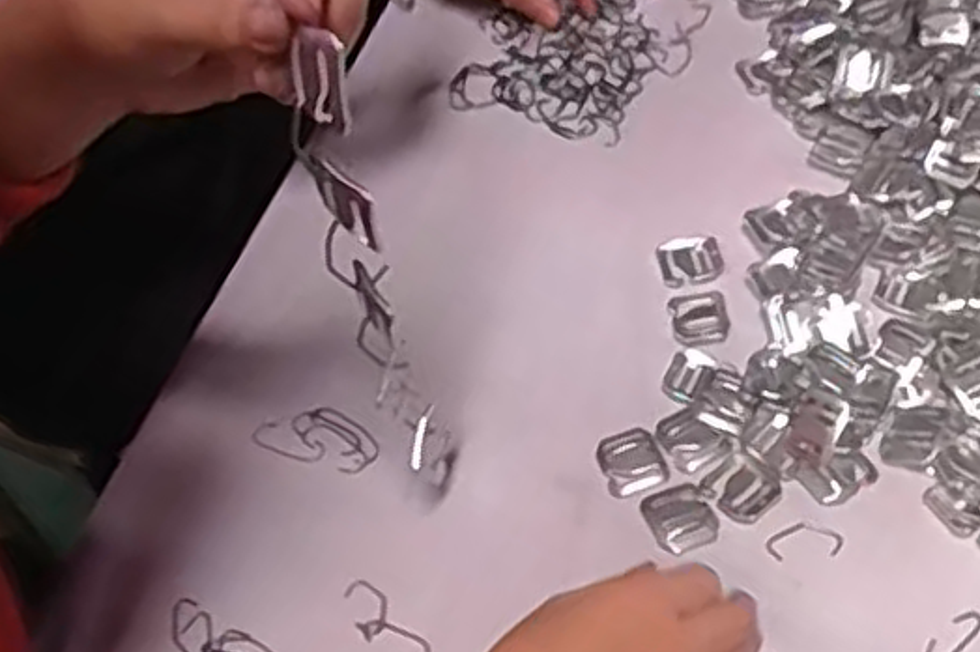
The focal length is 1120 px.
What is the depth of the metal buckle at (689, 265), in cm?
63.1
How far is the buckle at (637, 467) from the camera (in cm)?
55.8
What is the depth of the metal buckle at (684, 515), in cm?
54.0
